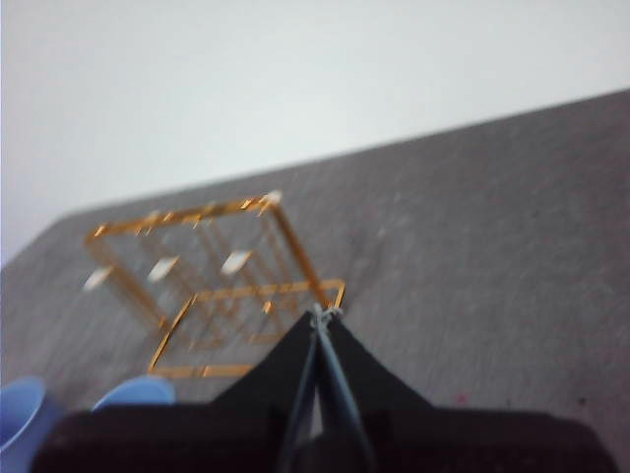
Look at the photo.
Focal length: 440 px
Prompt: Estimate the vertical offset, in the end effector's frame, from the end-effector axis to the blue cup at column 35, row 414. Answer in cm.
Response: You'd move 20.5 centimeters down.

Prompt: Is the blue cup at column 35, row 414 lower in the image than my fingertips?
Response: Yes.

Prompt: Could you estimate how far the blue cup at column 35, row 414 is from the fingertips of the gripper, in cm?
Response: 36.5 centimeters away.

